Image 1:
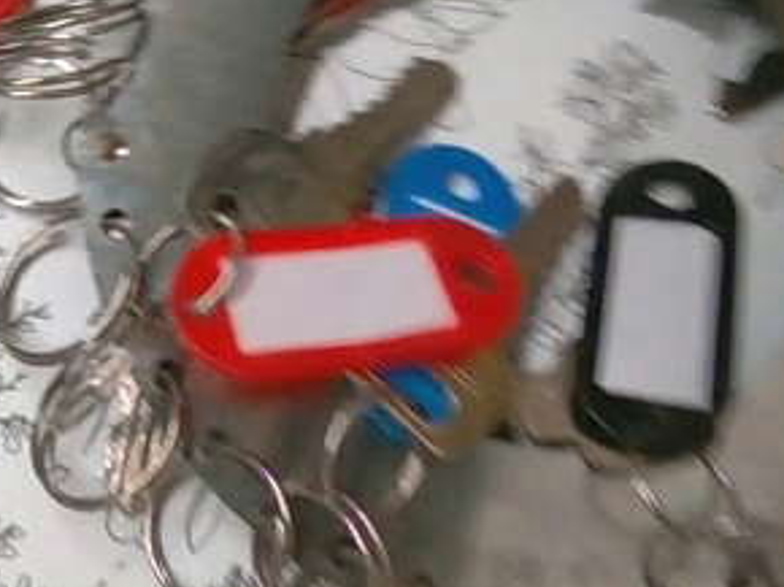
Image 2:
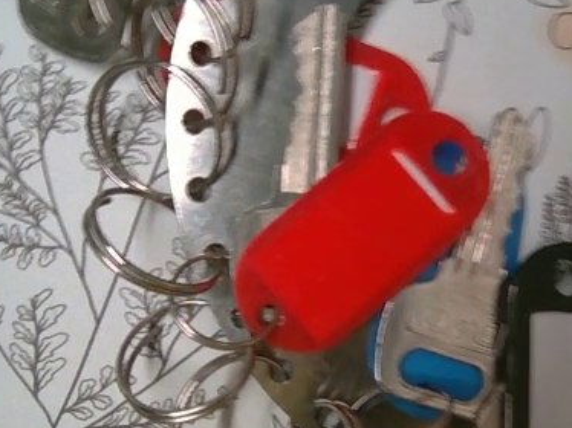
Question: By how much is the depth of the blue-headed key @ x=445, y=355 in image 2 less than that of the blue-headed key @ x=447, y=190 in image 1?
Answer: 58 mm

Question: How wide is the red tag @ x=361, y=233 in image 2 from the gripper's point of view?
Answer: 22 mm

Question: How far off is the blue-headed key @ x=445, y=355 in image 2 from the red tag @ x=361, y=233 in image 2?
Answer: 25 mm

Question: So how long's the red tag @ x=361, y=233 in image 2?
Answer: 49 mm

